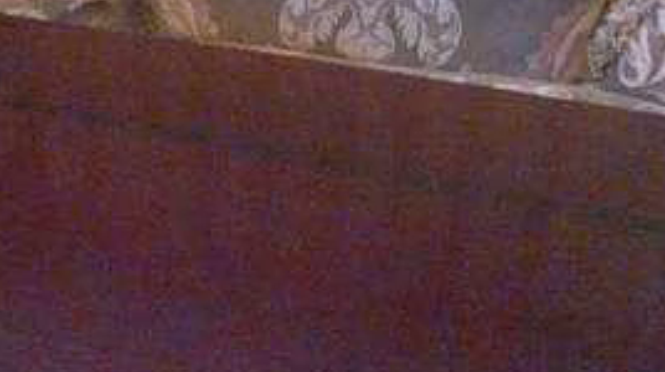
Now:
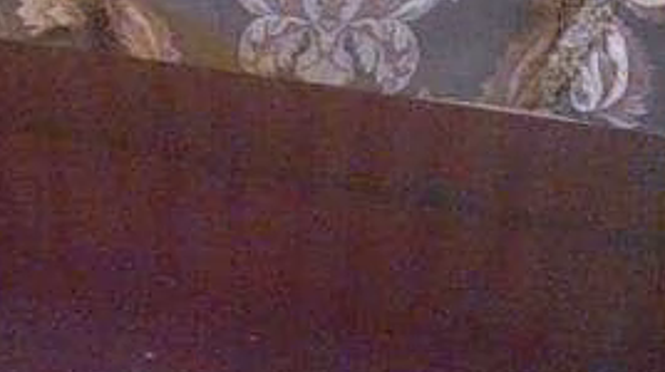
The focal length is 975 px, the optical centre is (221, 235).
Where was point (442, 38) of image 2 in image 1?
[486, 11]
